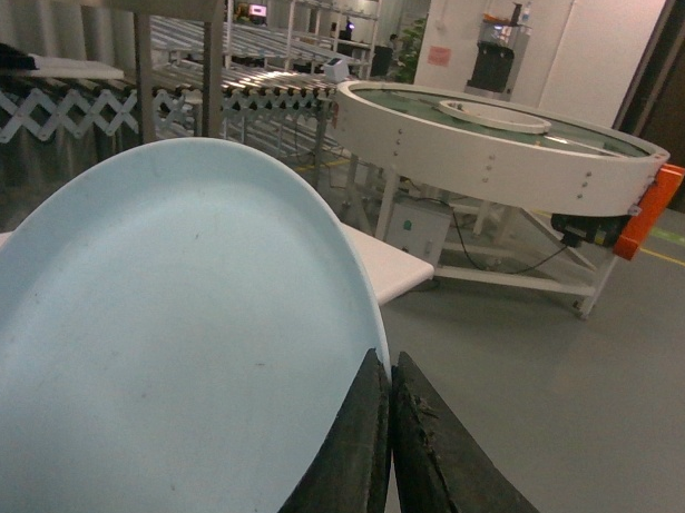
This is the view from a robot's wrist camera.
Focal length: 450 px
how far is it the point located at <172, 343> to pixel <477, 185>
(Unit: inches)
A straight line from the point located at <172, 343> to pixel <477, 185> would be 67.6 inches long.
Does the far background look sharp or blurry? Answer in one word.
Blurry
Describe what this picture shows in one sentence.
A dark gripper holds or touches a pale, smooth, rounded object in the foreground, with a large round white-sided table, roller conveyors and metal racks on a grey floor behind it.
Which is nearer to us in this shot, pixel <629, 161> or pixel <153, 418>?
Pixel <629, 161> and pixel <153, 418> differ in depth, and the closer of them is pixel <153, 418>.
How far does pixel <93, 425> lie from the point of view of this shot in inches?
Pixel <93, 425> lies at roughly 5.8 inches from the camera.
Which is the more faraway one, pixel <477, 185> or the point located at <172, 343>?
Of pixel <477, 185> and the point located at <172, 343>, the camera is farther from pixel <477, 185>.
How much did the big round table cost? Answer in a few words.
Can't tell from the photo.
